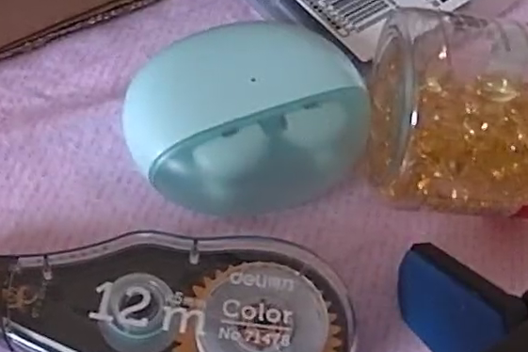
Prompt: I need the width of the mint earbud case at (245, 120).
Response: 5.8 cm.

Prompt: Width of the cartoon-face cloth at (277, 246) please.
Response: No cartoon-face cloth in this image.

